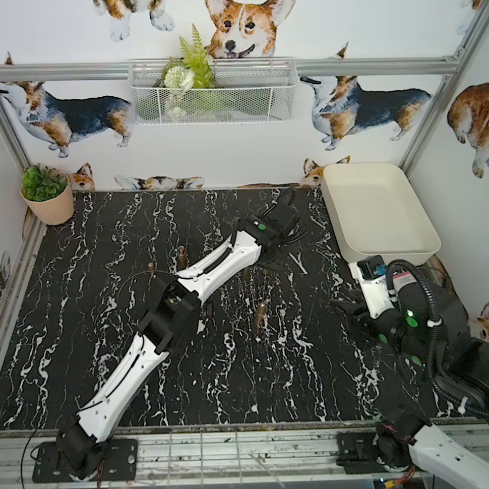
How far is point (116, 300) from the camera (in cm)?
99.2
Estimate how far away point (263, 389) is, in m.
0.842
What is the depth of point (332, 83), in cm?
100.0
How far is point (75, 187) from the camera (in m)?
1.260
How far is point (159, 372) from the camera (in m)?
0.867
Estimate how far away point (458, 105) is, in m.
0.992
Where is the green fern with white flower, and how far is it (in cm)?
(195, 70), 83.3 cm
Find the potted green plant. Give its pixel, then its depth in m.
(47, 192), 1.058 m
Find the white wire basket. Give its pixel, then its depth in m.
(197, 90), 0.856 m
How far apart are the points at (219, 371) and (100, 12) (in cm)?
86.4
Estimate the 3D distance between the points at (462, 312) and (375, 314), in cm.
13.5
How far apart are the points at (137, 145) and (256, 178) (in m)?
0.402
